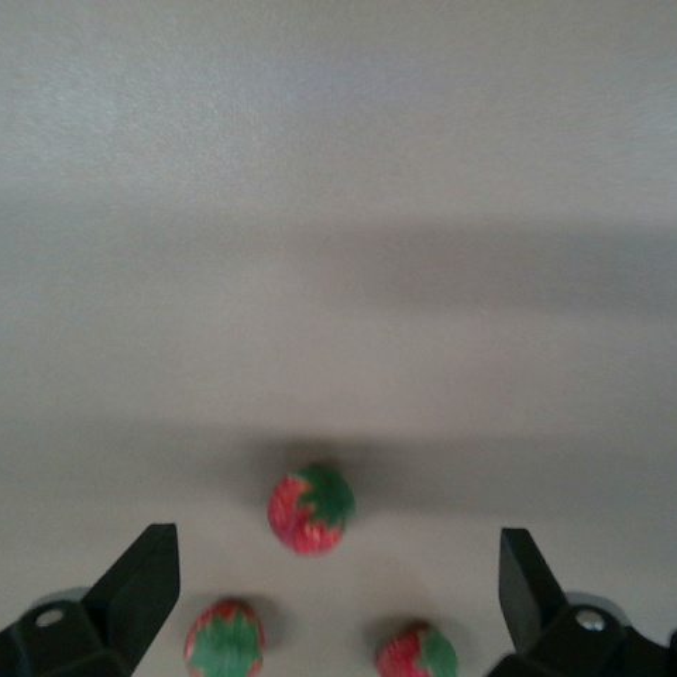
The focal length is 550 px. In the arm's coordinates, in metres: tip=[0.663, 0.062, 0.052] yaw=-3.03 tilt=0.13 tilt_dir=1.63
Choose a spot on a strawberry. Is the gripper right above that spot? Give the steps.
Strawberry: at (312, 501)
Spot straight below the gripper: (351, 461)
Gap right in the picture ≈ -0.014 m
Gap up in the picture ≈ -0.007 m
Picture right, in the arm's axes = (cos(yaw), sin(yaw)) = (cos(-3.03), sin(-3.03)) = (-0.994, -0.111)
Picture up, in the arm's axes = (-sin(yaw), cos(yaw)) = (0.111, -0.994)
Move = gap right × picture right + gap up × picture up = -0.014 × (-0.994, -0.111) + (-0.007) × (0.111, -0.994) = (0.013, 0.009) m
Goal = tip + move = (0.663, 0.062) + (0.013, 0.009) = (0.676, 0.071) m
Distance to move = √(0.013² + 0.009²) = 0.016 m
Lined up (within 0.02 m)? 0.016 < 0.02, so yes
